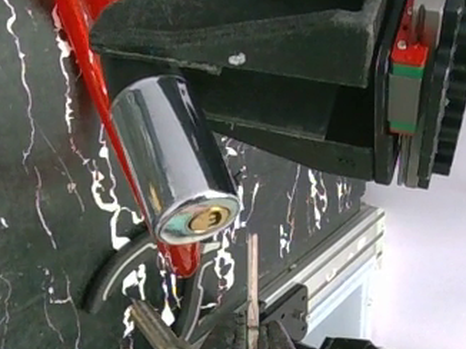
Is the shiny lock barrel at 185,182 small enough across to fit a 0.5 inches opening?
nope
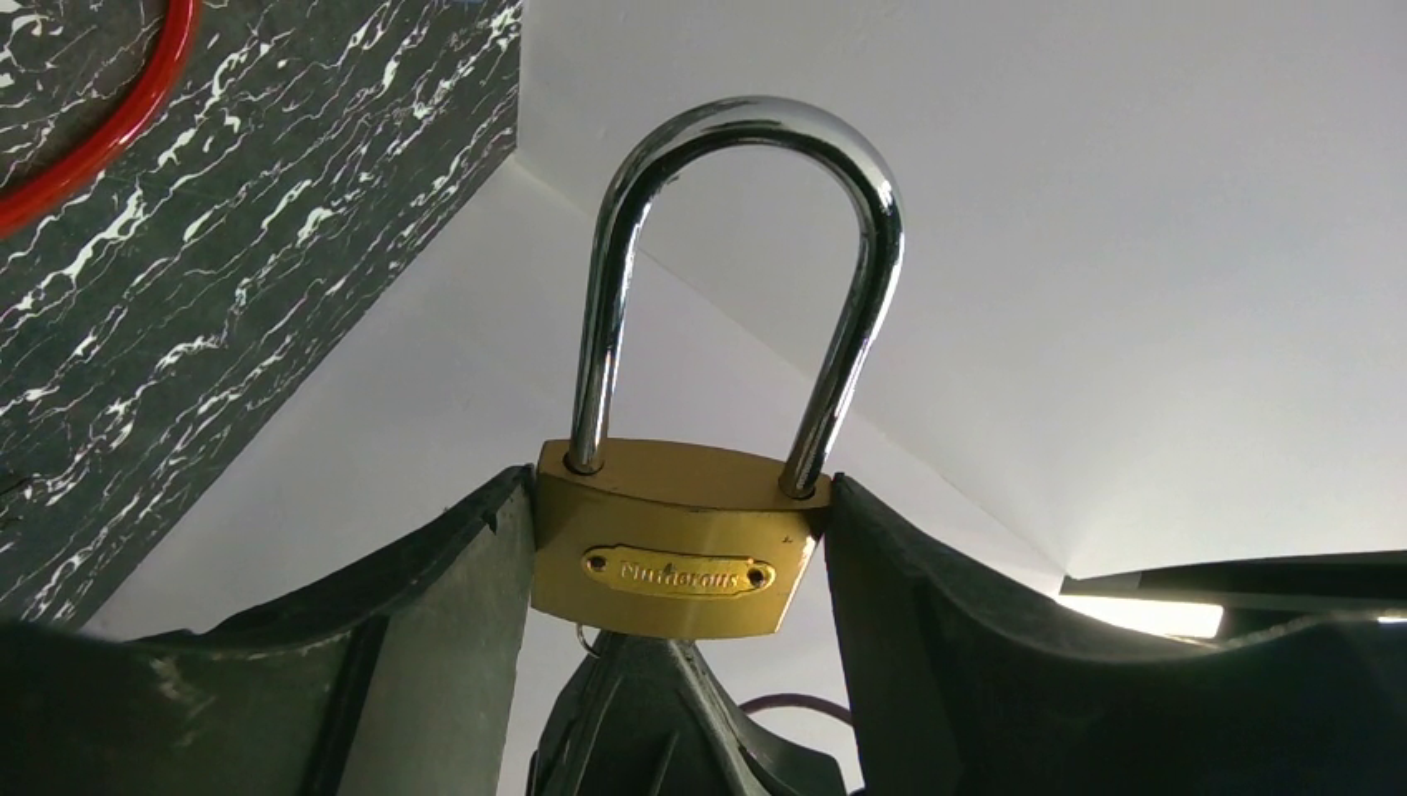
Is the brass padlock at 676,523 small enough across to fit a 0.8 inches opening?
nope
